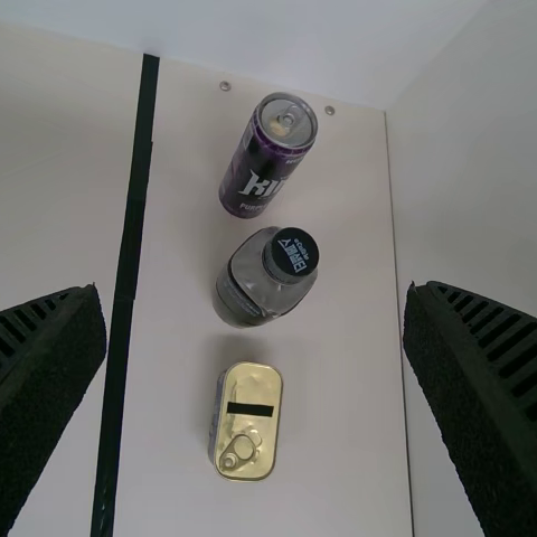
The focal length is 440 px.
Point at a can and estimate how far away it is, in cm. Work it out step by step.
Pixel: (281, 131)
Edges: (240, 143), (293, 170)
Size in the image = √((293 − 240)² + (170 − 143)²) = 59 px
True size ≈ 5.2 cm
Distance = focal length × true size / size in the image = 440 × 5.2 / 59 = 38.8 cm
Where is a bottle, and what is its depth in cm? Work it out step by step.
Pixel: (269, 274)
Edges: (236, 251), (296, 304)
Size in the image = √((296 − 236)² + (304 − 251)²) = 80 px
True size ≈ 6.4 cm
Distance = focal length × true size / size in the image = 440 × 6.4 / 80 = 35.2 cm
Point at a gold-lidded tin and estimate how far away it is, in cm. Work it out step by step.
Pixel: (248, 394)
Edges: (239, 481), (251, 363)
Size in the image = √((251 − 239)² + (481 − 363)²) = 119 px
True size ≈ 10.1 cm
Distance = focal length × true size / size in the image = 440 × 10.1 / 119 = 37.3 cm
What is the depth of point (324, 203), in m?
0.538
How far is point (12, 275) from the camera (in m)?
0.402
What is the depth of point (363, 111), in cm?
60.0
